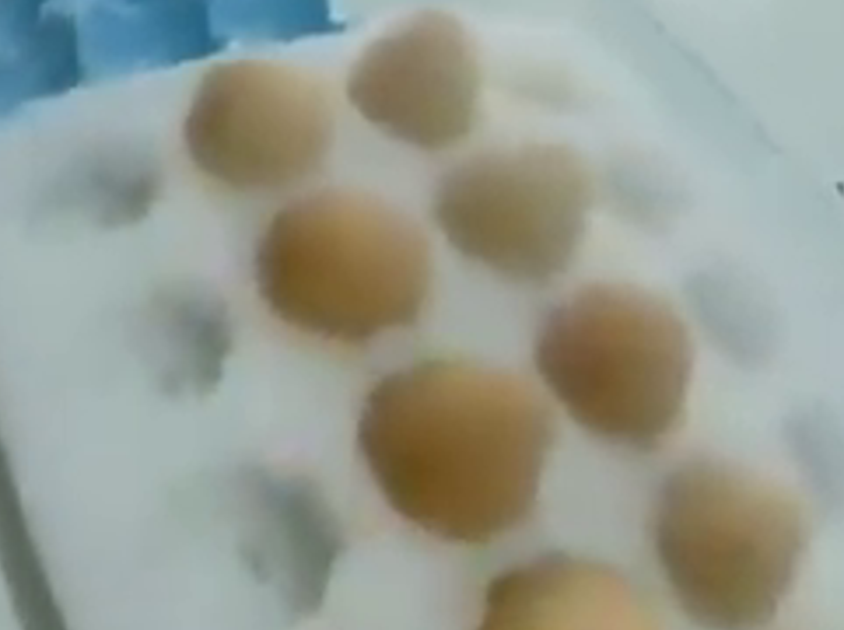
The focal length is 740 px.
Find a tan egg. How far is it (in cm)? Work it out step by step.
Position in the image: (453, 432)
Endpoints: (362, 425), (542, 470)
Size in the image = √((542 − 362)² + (470 − 425)²) = 186 px
True size ≈ 3.9 cm
Distance = focal length × true size ÷ size in the image = 740 × 3.9 ÷ 186 = 15.5 cm
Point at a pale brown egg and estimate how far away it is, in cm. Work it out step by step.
Position in the image: (344, 250)
Endpoints: (260, 264), (425, 264)
Size in the image = 425 − 260 = 165 px
True size ≈ 3.9 cm
Distance = focal length × true size ÷ size in the image = 740 × 3.9 ÷ 165 = 17.5 cm
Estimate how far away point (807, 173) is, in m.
0.297
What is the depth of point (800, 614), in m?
0.155
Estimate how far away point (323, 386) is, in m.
0.163
